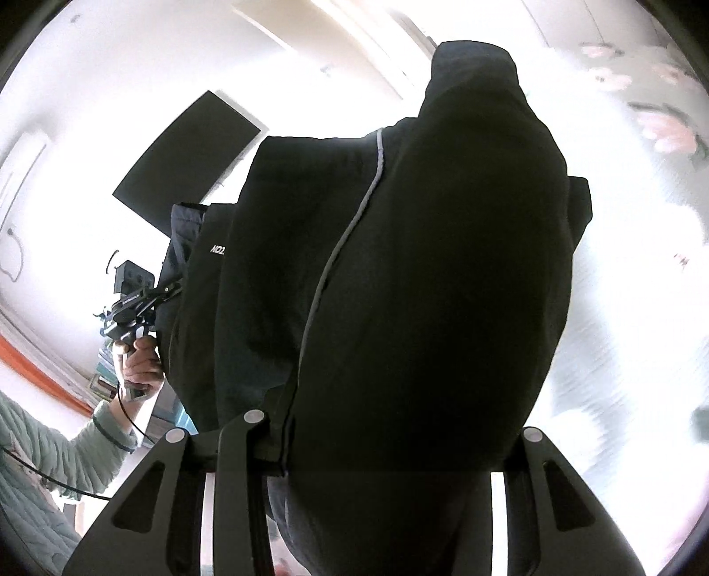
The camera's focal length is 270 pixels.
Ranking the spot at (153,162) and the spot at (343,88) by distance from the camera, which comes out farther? spot at (343,88)
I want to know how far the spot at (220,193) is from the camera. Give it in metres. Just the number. 1.64
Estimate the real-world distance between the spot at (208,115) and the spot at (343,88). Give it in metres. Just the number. 1.23
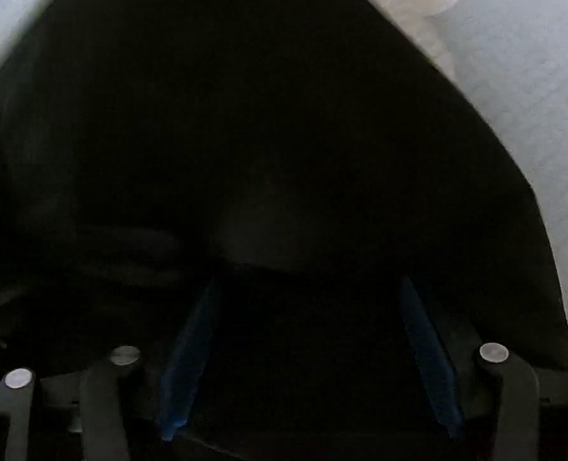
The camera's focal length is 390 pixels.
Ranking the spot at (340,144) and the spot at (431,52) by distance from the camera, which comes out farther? spot at (431,52)
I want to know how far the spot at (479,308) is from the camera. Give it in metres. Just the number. 0.10
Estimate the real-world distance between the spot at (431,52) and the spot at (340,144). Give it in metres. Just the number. 0.08
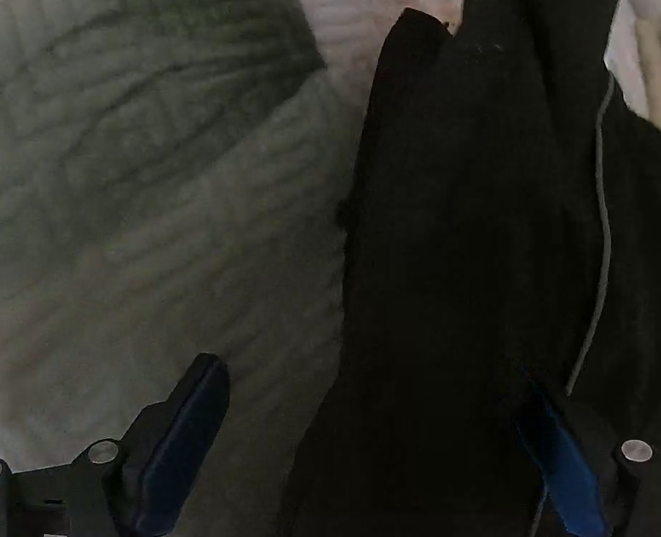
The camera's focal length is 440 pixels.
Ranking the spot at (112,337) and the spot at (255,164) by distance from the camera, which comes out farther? spot at (255,164)
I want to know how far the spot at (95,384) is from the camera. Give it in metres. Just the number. 0.12
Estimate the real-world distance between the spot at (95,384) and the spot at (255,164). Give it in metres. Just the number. 0.09
